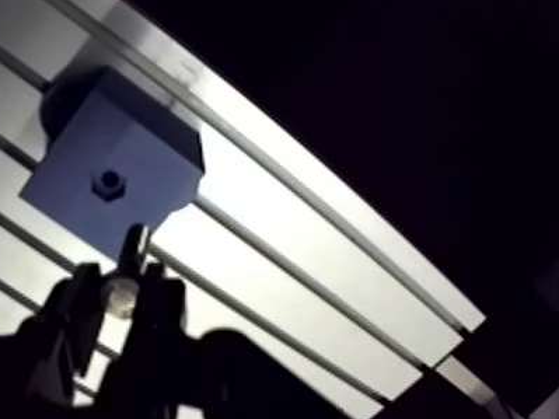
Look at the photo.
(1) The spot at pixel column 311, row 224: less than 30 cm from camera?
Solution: no
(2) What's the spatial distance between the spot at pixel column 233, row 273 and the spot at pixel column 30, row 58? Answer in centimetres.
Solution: 20.8
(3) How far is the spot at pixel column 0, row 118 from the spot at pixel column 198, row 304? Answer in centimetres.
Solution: 19.8
